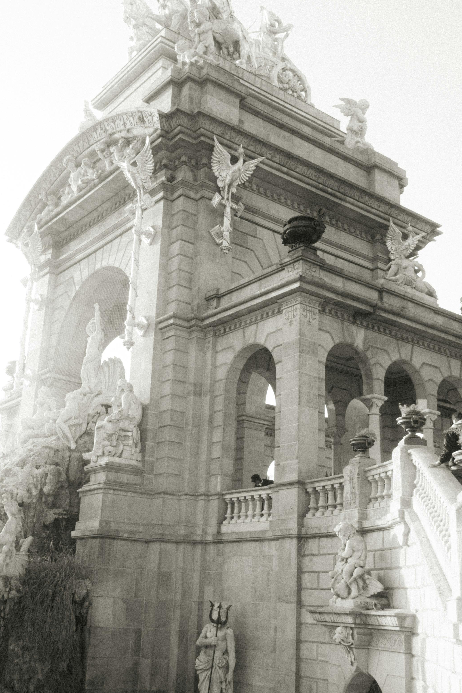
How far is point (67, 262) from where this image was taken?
27477 millimetres

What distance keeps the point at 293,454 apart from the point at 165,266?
703cm

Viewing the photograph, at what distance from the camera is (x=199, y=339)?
21019 mm

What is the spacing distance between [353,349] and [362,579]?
24.4 feet

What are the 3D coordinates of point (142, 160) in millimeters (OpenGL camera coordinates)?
(-2433, 5130, -22500)

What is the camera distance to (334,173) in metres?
25.4

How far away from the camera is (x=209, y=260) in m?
21.8

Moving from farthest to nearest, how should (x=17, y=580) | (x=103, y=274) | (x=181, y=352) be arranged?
(x=103, y=274), (x=181, y=352), (x=17, y=580)

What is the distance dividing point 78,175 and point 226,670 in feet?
51.2

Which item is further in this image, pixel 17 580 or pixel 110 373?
pixel 110 373

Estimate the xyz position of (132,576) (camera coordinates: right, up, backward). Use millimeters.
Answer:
(-2257, -5257, -18686)

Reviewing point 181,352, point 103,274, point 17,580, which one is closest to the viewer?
point 17,580

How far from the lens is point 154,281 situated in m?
21.7

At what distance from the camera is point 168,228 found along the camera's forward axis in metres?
22.2

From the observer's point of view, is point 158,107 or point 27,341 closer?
point 158,107

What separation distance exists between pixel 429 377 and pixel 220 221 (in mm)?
7004

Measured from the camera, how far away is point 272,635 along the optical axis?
1650 centimetres

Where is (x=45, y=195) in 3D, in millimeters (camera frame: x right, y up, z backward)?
(-6269, 5120, -27555)

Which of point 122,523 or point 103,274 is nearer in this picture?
point 122,523

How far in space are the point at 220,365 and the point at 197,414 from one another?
4.44ft

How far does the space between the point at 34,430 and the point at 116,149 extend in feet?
27.2

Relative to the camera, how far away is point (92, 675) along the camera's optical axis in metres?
17.5

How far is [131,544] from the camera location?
62.0 feet
